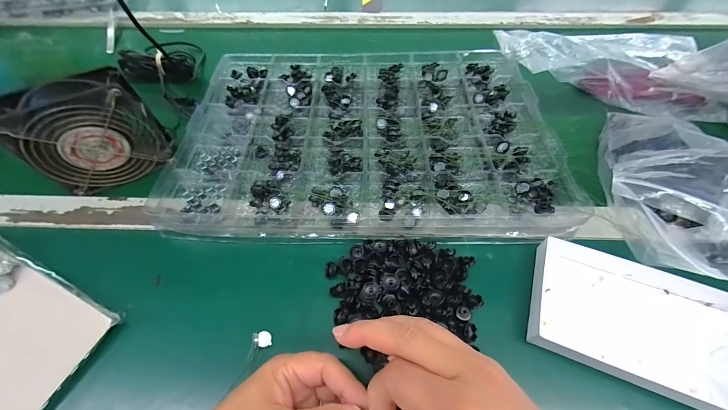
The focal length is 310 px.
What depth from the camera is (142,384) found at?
291 mm

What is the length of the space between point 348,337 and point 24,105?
0.396 m

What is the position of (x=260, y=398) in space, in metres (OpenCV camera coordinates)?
(-0.062, 0.116, 0.186)

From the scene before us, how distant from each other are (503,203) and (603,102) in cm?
29.5

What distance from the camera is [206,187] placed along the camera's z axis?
1.143ft

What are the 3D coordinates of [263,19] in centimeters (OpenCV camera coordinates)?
(-19.8, -36.6, 61.3)

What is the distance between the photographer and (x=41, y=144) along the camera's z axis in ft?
1.028

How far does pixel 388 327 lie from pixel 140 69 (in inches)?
23.52

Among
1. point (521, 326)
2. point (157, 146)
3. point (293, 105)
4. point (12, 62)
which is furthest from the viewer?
point (12, 62)

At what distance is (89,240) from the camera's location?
0.357 metres

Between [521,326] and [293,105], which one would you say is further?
[293,105]

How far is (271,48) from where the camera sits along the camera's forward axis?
1.986ft

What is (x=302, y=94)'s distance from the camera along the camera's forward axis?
44.0 centimetres

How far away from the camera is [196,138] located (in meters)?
0.385

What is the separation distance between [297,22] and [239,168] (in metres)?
0.386

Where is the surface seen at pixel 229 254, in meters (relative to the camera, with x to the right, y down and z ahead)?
(-0.141, 0.052, 0.325)

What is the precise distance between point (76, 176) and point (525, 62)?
59.8 cm

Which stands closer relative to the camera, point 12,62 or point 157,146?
point 157,146

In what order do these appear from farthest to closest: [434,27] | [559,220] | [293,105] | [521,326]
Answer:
[434,27], [293,105], [559,220], [521,326]

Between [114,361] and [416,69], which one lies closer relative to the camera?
[114,361]

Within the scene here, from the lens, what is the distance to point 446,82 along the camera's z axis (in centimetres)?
45.5

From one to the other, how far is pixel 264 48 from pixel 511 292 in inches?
23.49

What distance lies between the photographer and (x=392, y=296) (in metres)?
0.284
